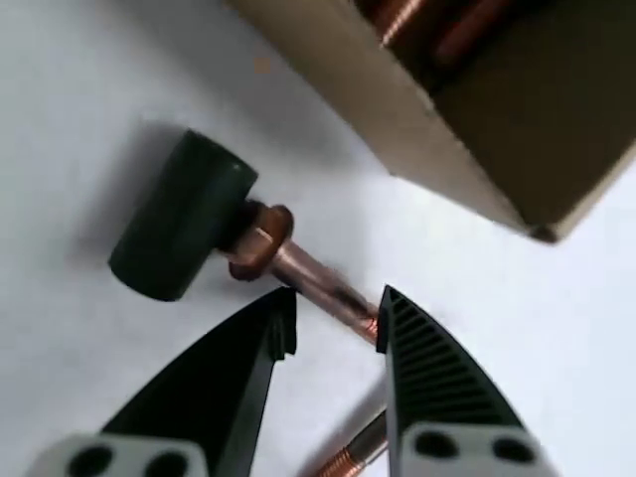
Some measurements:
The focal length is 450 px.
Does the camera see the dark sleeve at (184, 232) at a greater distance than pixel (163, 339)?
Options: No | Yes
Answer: No
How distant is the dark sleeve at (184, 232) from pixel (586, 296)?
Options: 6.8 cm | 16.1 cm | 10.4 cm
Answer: 16.1 cm
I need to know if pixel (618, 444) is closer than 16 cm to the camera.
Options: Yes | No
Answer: No
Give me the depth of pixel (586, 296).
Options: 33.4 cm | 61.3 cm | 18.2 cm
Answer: 18.2 cm
